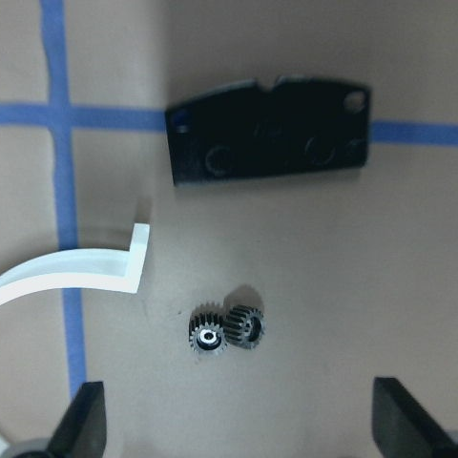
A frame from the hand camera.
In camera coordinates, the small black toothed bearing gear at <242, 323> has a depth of 23 centimeters.
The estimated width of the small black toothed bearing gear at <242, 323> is 2 centimeters.
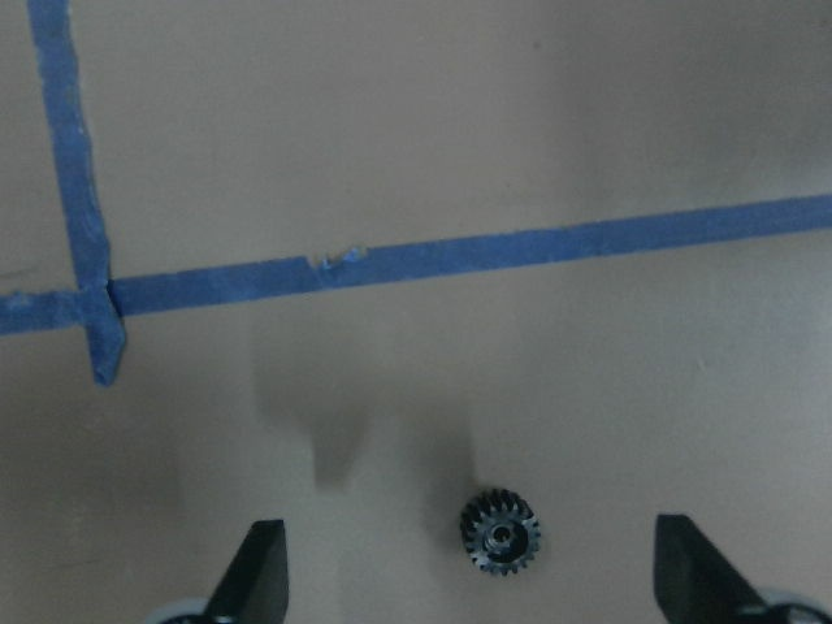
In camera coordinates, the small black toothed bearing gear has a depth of 17 centimeters.
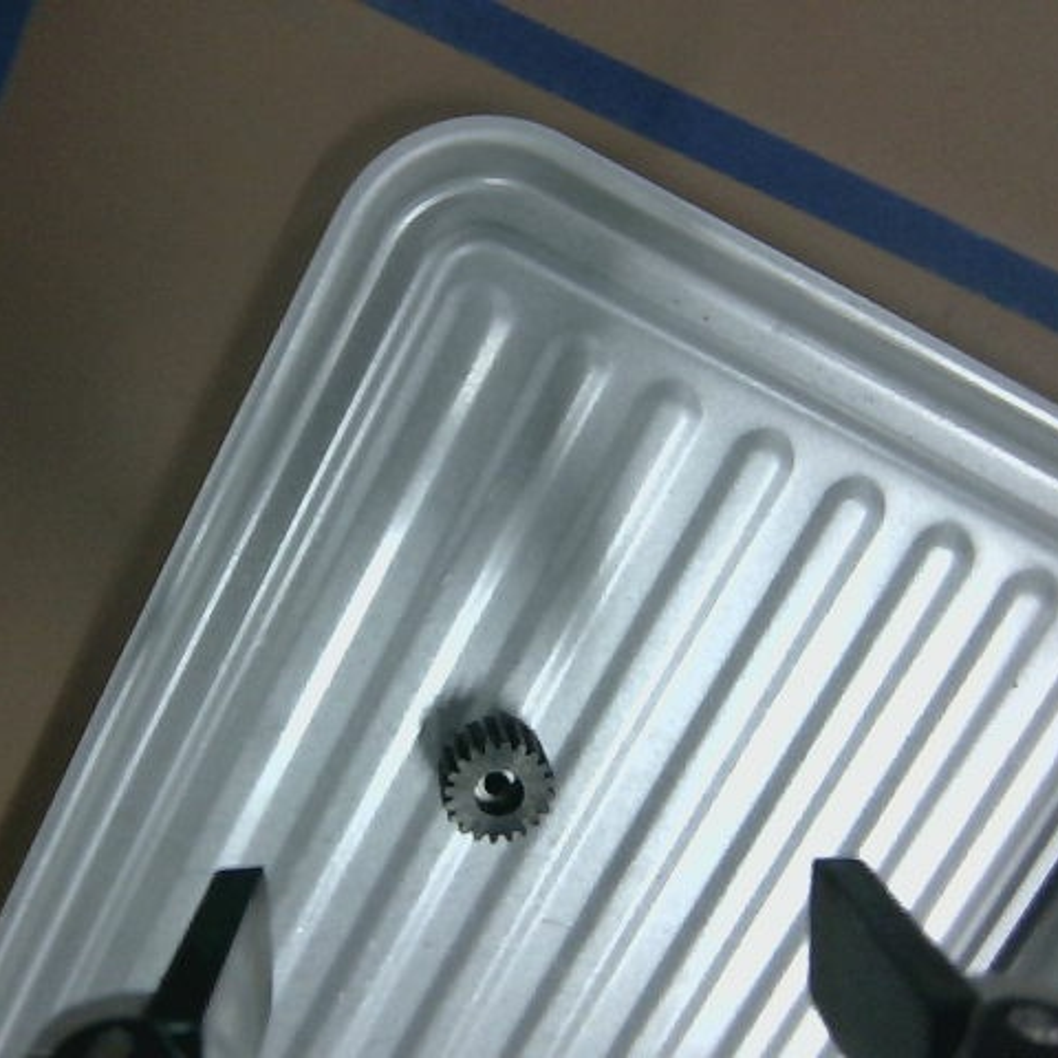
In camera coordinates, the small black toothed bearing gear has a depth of 19 centimeters.
